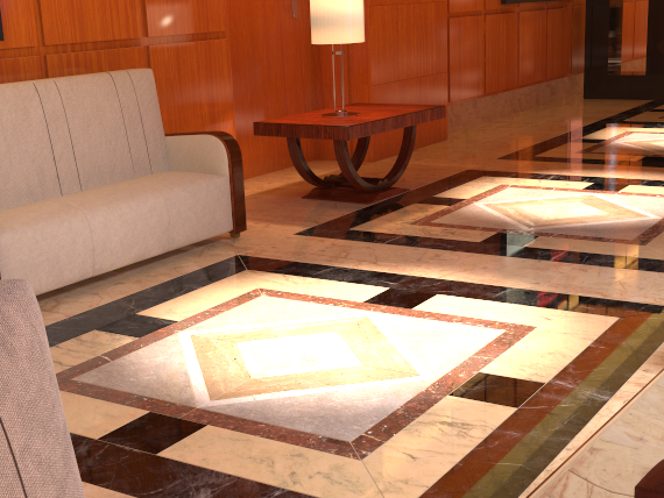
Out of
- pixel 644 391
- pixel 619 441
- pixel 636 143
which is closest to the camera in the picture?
pixel 619 441

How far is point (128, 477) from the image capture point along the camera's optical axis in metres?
2.86

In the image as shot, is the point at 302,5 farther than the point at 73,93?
Yes

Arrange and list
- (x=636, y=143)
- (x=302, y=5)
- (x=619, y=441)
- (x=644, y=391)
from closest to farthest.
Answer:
1. (x=619, y=441)
2. (x=644, y=391)
3. (x=302, y=5)
4. (x=636, y=143)

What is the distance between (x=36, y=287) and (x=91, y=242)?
36cm

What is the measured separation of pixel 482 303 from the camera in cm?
435

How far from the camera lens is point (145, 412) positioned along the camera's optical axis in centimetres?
332

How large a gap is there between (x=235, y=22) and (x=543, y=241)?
309 centimetres

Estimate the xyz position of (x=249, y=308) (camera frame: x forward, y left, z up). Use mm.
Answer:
(4401, 351, -257)

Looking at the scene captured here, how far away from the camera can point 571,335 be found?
3.90 m

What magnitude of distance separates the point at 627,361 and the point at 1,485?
289 centimetres

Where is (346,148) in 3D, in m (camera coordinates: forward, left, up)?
(6.34, -0.09, 0.62)

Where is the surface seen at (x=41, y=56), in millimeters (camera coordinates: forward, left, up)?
(5435, 1524, 1010)

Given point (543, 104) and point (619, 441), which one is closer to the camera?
point (619, 441)

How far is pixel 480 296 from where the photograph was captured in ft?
14.6

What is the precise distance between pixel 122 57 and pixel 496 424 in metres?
3.64

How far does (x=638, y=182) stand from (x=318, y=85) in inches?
105

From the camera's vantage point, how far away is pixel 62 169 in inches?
201

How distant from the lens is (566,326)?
4.00m

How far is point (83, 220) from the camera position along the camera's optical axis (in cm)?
471

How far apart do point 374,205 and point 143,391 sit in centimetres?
320

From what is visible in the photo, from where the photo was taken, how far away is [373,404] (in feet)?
10.9
